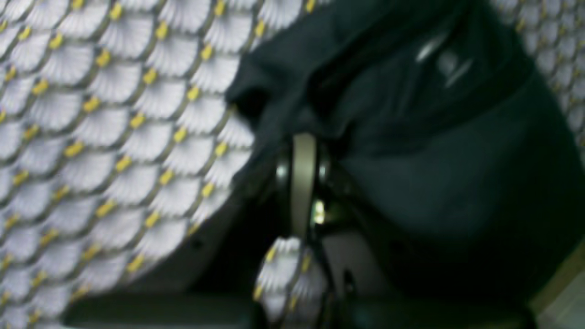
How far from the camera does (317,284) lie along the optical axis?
0.17m

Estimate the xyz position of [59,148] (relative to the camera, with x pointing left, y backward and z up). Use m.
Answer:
(0.143, -0.147, 0.011)

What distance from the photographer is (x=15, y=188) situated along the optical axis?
0.14 meters

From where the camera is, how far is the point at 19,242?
145 millimetres

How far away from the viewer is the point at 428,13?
0.16m

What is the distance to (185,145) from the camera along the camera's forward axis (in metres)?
0.16

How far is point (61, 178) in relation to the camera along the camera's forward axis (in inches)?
5.82

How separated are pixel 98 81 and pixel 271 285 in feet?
0.55

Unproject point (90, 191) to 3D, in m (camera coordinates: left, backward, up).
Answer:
(0.126, -0.151, -0.015)

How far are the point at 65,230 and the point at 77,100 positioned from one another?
7.9 cm

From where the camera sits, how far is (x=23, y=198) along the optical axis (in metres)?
0.14

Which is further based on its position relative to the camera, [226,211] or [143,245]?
[143,245]

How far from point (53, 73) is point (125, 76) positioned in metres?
0.04

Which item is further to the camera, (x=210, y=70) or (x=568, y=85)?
(x=568, y=85)

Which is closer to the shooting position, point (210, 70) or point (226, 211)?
point (226, 211)

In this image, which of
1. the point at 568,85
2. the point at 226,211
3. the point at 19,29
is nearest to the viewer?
the point at 226,211

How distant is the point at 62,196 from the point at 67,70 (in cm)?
7.6

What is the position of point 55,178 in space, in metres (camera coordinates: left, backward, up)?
(0.146, -0.147, -0.007)

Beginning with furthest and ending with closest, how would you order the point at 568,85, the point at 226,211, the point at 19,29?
1. the point at 568,85
2. the point at 19,29
3. the point at 226,211

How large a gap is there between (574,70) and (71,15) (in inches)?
14.59

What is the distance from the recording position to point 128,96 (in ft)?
0.50

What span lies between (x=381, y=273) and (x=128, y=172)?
0.16m

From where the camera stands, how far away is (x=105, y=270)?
0.499 ft
